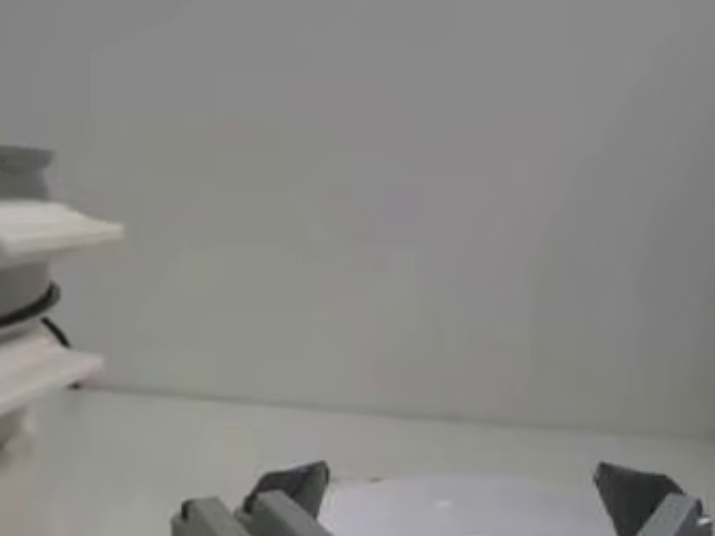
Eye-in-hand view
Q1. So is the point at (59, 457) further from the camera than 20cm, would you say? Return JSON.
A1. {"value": true}

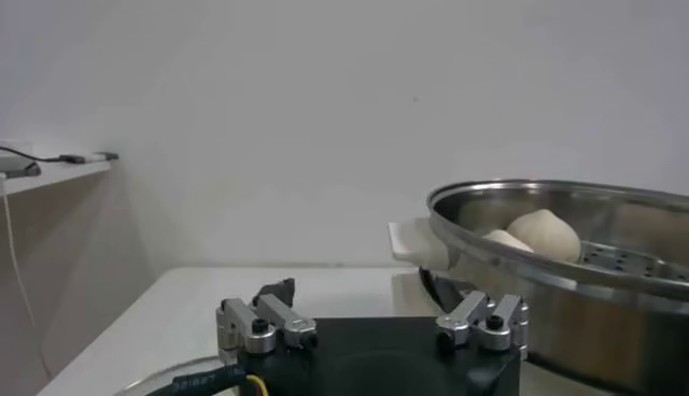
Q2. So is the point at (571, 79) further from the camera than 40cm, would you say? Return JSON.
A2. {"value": true}

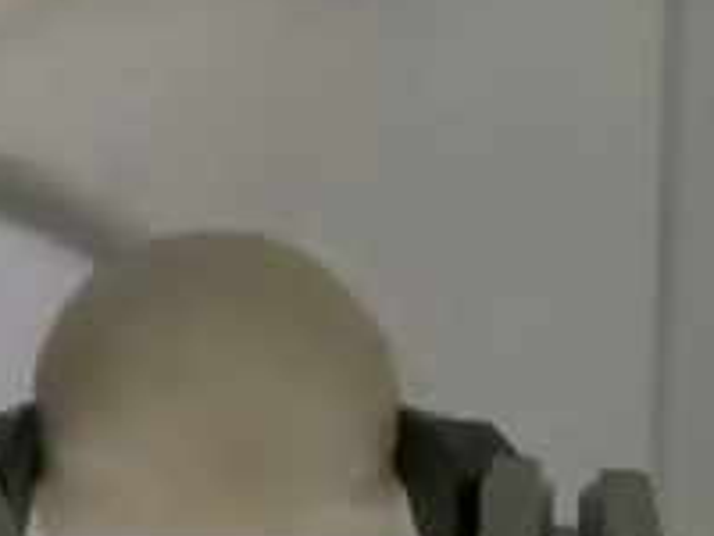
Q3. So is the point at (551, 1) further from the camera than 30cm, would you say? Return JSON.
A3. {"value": true}

